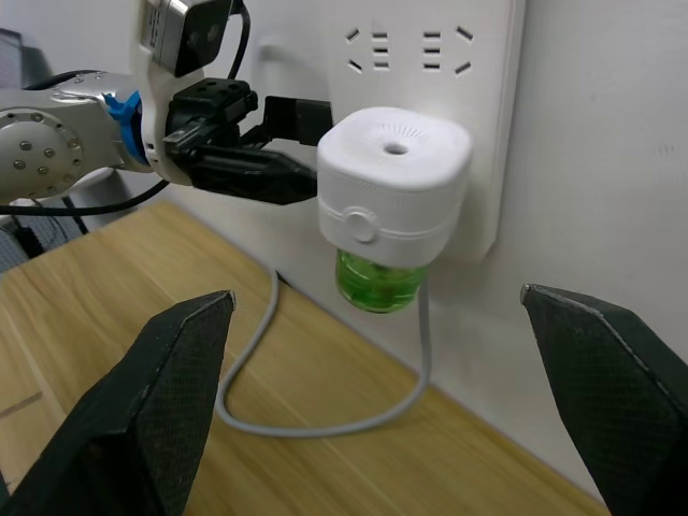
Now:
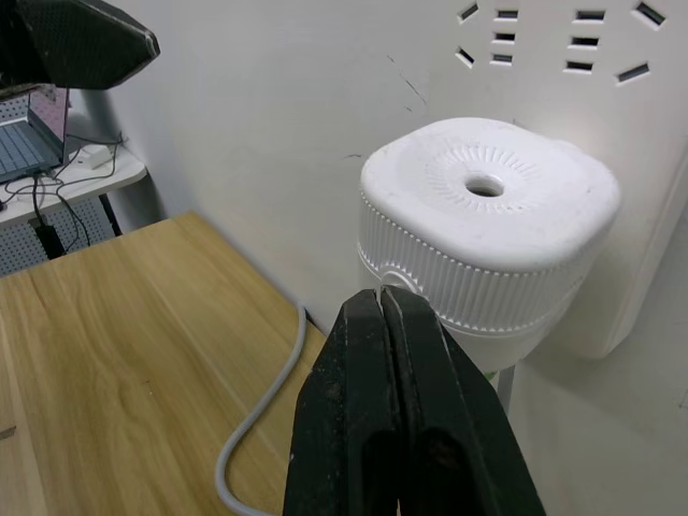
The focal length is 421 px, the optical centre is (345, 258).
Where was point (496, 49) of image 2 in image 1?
[376, 59]
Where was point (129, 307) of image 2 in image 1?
[121, 288]
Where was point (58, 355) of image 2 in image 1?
[65, 333]
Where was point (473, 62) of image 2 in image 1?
[361, 69]
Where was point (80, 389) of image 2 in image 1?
[90, 357]
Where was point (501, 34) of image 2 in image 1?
[378, 49]
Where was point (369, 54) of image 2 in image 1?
[300, 58]
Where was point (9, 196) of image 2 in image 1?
out of view
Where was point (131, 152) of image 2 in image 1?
hidden
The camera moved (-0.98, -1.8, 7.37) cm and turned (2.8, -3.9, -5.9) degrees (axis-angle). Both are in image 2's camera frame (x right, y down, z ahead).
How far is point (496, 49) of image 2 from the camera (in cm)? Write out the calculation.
In image 1: (376, 59)
Lens distortion: small
Corrected for the turn = (376, 59) rotated by (-2.8, 3.9, 5.9) degrees = (423, 88)
Shift in x = 423 − 496 = -73 px
Pixels from centre = 423 − 345 = 78 px
Depth = (focal length × move right − pixels from centre × move ahead) ÷ shift = (421 × (-0.98) − 78 × 7.37) ÷ (-73) = (-412.58 − 574.86) ÷ (-73) = -987.44 ÷ (-73) = 13.5 cm
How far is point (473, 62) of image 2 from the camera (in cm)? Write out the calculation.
In image 1: (361, 69)
Lens distortion: small
Corrected for the turn = (361, 69) rotated by (-2.8, 3.9, 5.9) degrees = (407, 96)
Shift in x = 407 − 473 = -66 px
Pixels from centre = 407 − 345 = 62 px
Depth = (focal length × move right − pixels from centre × move ahead) ÷ shift = (421 × (-0.98) − 62 × 7.37) ÷ (-66) = (-412.58 − 456.94) ÷ (-66) = -869.52 ÷ (-66) = 13.2 cm
